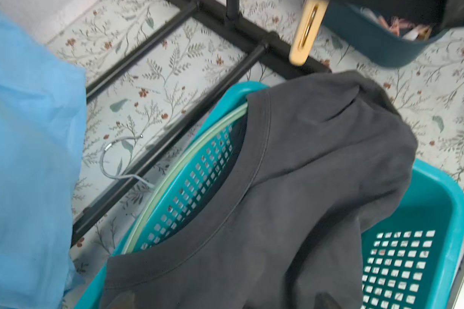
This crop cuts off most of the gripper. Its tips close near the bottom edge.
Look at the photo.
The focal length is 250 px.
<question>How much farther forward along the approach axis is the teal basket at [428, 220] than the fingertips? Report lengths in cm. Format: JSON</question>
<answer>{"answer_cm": 14.0}</answer>
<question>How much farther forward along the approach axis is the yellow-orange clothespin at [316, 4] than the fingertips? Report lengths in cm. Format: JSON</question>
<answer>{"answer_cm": 12.9}</answer>
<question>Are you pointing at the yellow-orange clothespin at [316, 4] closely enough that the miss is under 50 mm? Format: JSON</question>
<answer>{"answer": false}</answer>
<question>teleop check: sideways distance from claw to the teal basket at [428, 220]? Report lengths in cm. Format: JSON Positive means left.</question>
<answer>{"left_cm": -19.9}</answer>
